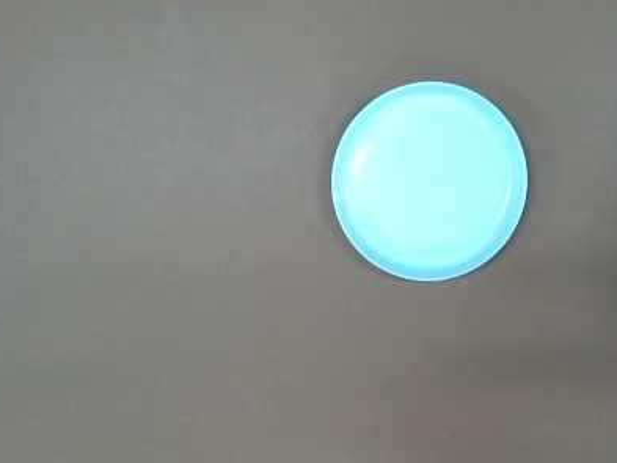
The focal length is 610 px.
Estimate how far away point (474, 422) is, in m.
0.645
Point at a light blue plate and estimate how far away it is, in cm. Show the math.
Pixel: (430, 164)
Edges: (429, 82), (429, 280)
Span in the image = 280 - 82 = 198 px
Physical span: about 18.5 cm
Distance from the camera = focal length * physical span / span in the image = 610 * 18.5 / 198 = 57.0 cm
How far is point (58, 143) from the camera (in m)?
0.598
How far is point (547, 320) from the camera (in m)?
0.621
